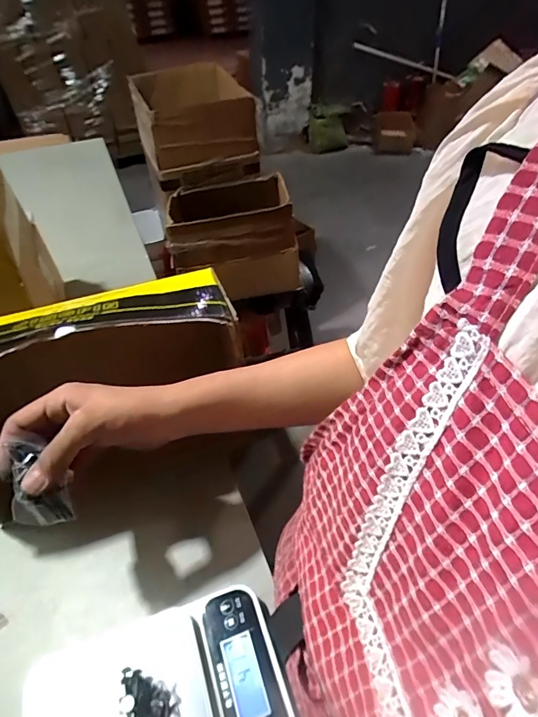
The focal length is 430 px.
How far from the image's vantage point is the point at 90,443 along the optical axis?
333mm

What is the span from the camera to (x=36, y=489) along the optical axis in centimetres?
32.3

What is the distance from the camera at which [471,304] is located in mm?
188

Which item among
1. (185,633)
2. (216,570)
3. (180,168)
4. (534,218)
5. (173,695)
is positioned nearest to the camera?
(534,218)

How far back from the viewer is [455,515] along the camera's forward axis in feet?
0.60

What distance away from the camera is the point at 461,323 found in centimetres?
18.7

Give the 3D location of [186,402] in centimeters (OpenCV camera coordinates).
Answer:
(-7.0, 3.8, 36.3)

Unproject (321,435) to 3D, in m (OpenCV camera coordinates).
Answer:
(0.034, 0.050, 0.276)

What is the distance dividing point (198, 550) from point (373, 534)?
0.29m

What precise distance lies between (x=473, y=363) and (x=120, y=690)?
1.214 feet

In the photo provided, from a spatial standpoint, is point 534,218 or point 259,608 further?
point 259,608

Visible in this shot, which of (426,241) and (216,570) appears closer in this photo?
(426,241)

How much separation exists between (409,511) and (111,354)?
281mm

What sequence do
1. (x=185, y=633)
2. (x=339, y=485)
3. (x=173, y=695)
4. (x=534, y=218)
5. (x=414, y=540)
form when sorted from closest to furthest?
(x=534, y=218) → (x=414, y=540) → (x=339, y=485) → (x=173, y=695) → (x=185, y=633)

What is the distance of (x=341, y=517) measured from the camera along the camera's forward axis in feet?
0.80

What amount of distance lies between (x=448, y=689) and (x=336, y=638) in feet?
0.24

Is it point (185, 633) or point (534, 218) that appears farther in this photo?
point (185, 633)

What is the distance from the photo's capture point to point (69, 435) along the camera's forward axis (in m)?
0.32

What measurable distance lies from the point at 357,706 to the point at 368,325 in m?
0.22

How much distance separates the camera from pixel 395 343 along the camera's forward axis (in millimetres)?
317

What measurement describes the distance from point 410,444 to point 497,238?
100 mm

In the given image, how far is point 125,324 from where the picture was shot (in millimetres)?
371

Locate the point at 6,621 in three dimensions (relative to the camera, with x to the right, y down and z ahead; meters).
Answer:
(-0.255, 0.256, 0.416)
